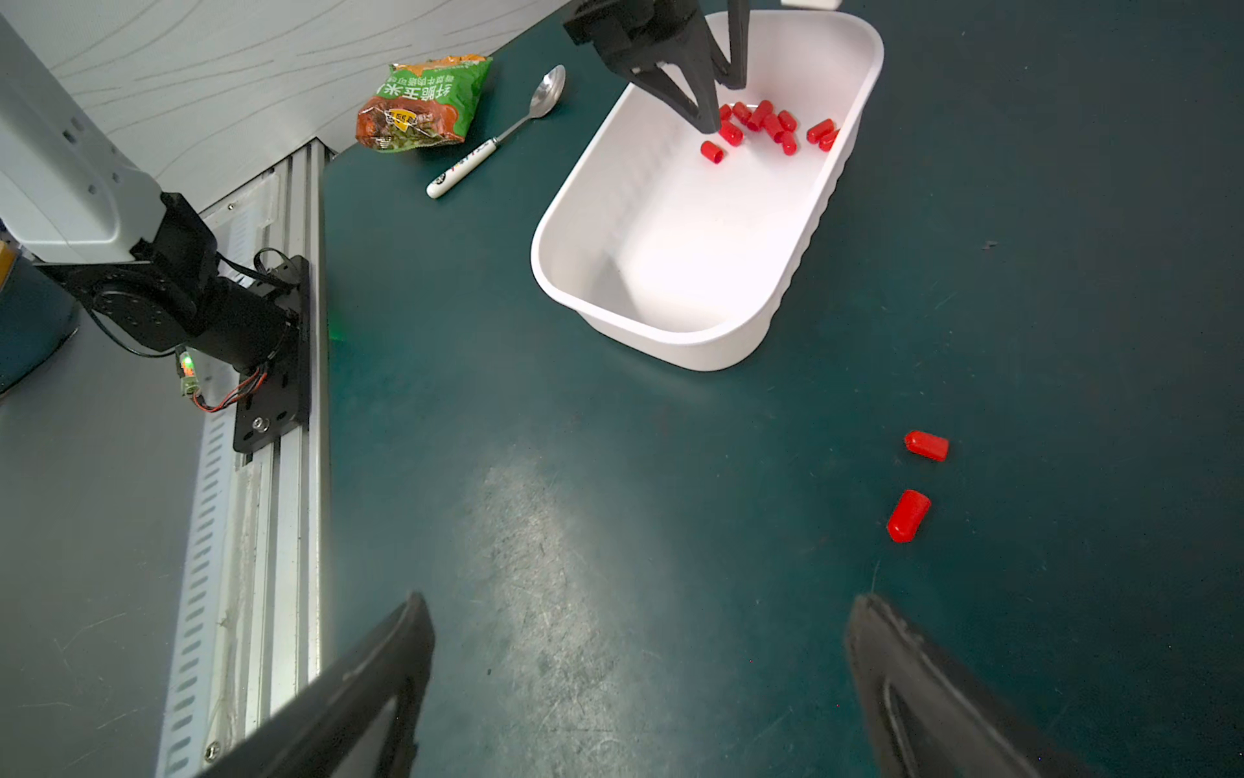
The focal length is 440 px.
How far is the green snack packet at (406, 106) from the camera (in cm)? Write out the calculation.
Physical span ≈ 12.7 cm
Opposite edges: (358, 113), (479, 96)
Span in the image = √((479 − 358)² + (113 − 96)²) = 122 px
Distance from the camera = focal length × physical span ÷ span in the image = 440 × 12.7 ÷ 122 = 45.8 cm
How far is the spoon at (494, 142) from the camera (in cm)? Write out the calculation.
Physical span ≈ 18.3 cm
Opposite edges: (435, 198), (565, 76)
Span in the image = √((565 − 435)² + (198 − 76)²) = 178 px
Distance from the camera = focal length × physical span ÷ span in the image = 440 × 18.3 ÷ 178 = 45.2 cm
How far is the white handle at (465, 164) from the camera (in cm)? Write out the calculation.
Physical span ≈ 8.9 cm
Opposite edges: (428, 195), (496, 141)
Span in the image = √((496 − 428)² + (195 − 141)²) = 87 px
Distance from the camera = focal length × physical span ÷ span in the image = 440 × 8.9 ÷ 87 = 45.0 cm
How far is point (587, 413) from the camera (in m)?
0.310
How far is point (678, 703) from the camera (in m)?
0.225
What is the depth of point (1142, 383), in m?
0.226
